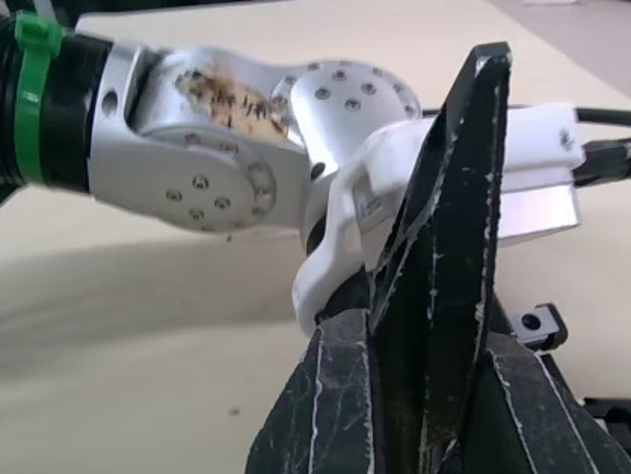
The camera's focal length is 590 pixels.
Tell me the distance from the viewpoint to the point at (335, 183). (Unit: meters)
0.163 m.

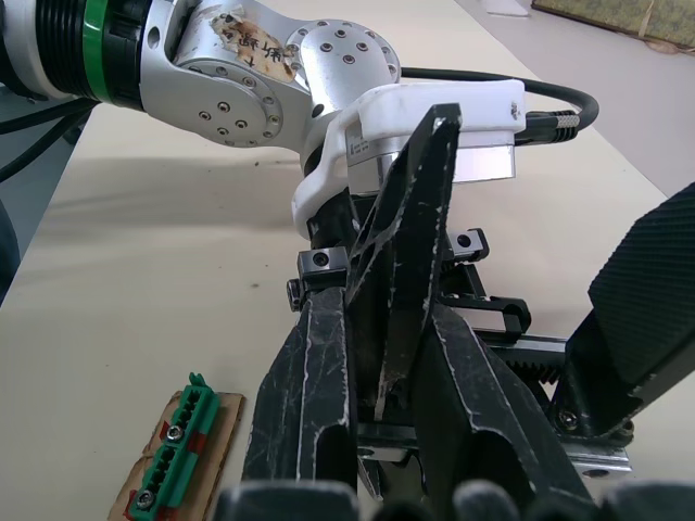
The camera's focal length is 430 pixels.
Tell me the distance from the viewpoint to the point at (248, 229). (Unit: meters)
0.232 m.

